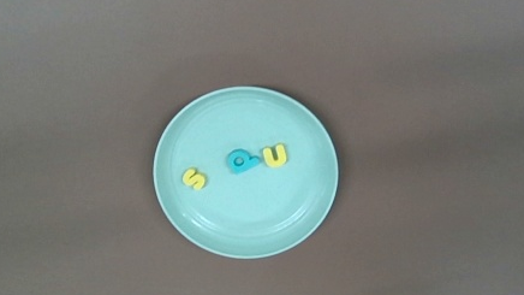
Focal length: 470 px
The blue plate less wide than 11 centimeters? (yes/no)
=> no
